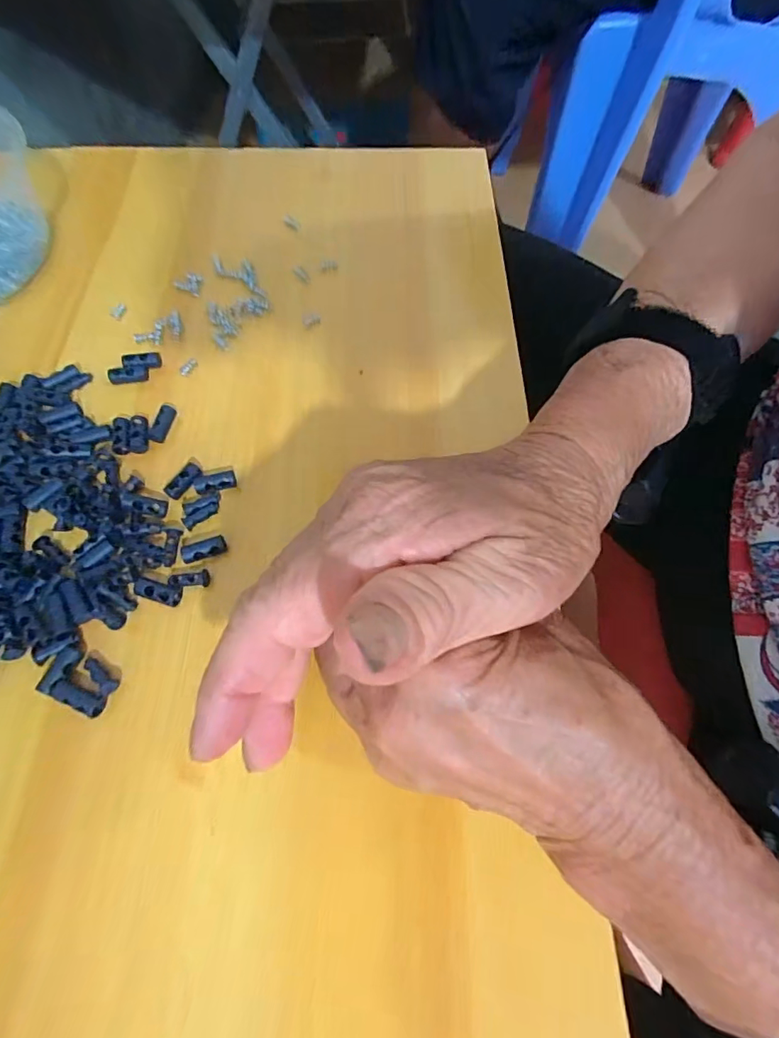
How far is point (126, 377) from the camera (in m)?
0.251
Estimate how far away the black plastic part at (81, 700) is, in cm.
18.2
